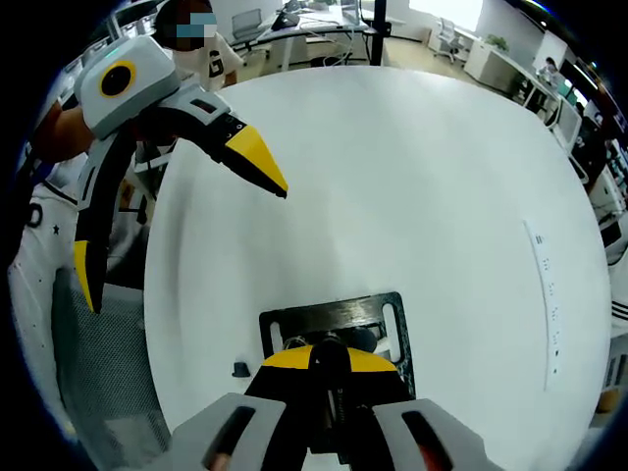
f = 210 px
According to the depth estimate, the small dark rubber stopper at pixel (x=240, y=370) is 0.166 m from the camera.
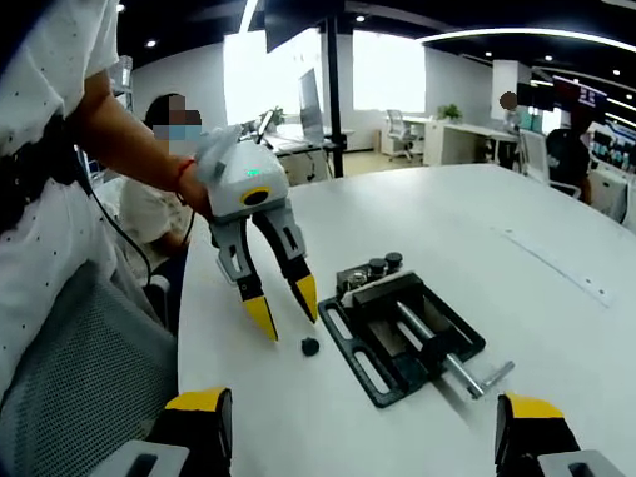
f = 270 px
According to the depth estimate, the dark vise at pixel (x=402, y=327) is 0.242 m from the camera.
